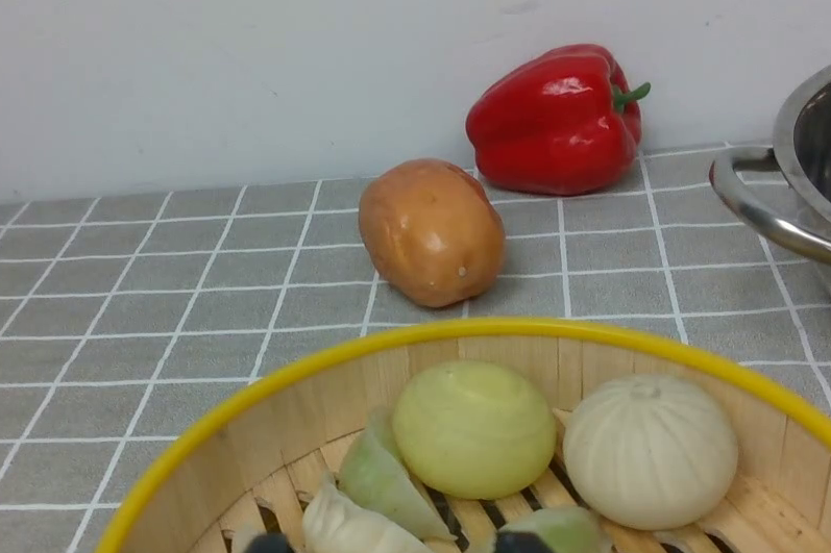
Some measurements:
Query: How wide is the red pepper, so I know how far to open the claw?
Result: about 87 mm
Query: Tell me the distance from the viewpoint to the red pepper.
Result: about 476 mm
